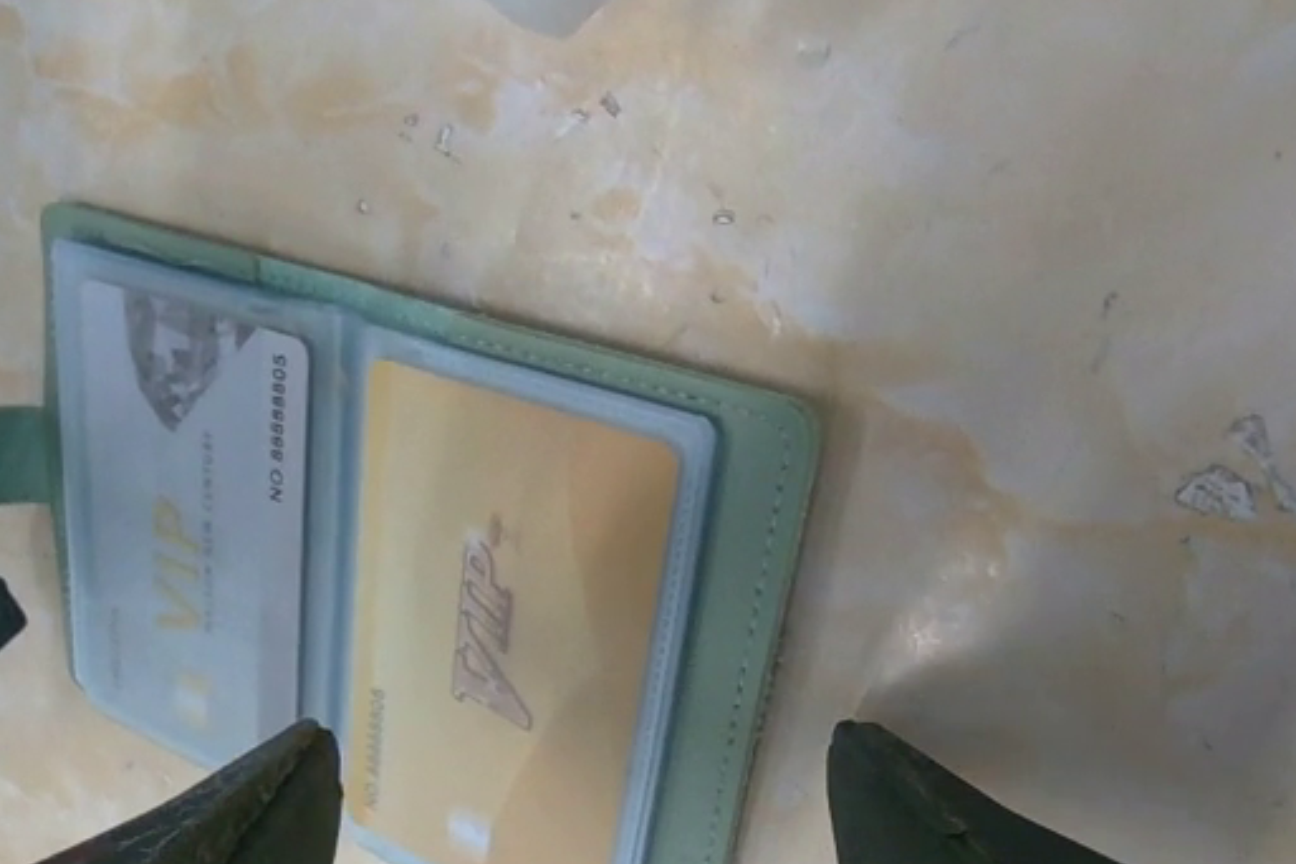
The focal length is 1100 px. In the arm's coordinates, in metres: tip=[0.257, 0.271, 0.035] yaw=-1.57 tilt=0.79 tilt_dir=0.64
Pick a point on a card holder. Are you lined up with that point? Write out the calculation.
Card holder: at (738, 430)
Spot straight below the gripper: (651, 701)
Offset right in the picture ~ 0.012 m
Offset up in the picture ~ 0.041 m
Picture right, in the arm's axes = (cos(yaw), sin(yaw)) = (cos(-1.57), sin(-1.57)) = (0.001, -1.000)
Picture up, in the arm's axes = (-sin(yaw), cos(yaw)) = (1.000, 0.001)
Move = offset right * picture right + offset up * picture up = 0.012 * (0.001, -1.000) + 0.041 * (1.000, 0.001) = (0.041, -0.012) m
Goal = tip + move = (0.257, 0.271) + (0.041, -0.012) = (0.298, 0.259) m
Distance to move = sqrt(0.041**2 + (-0.012)**2) = 0.043 m
Lined up (within 0.02 m)? 0.043 >= 0.02, so no
